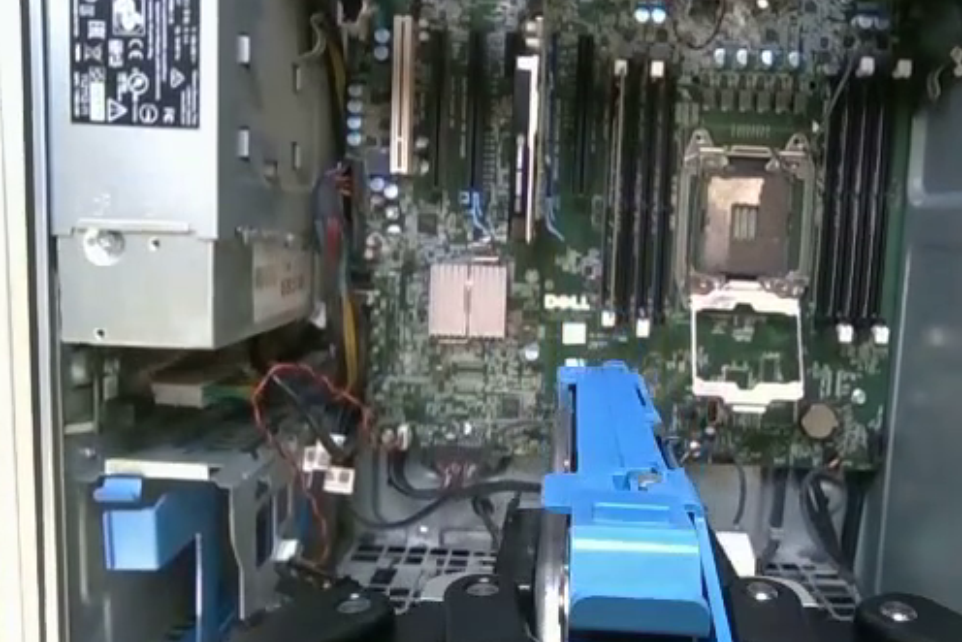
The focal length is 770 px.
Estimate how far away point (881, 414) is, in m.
0.463
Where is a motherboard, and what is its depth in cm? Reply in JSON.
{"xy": [637, 160], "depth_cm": 44.0}
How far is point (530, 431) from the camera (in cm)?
46.1
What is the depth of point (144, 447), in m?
0.334
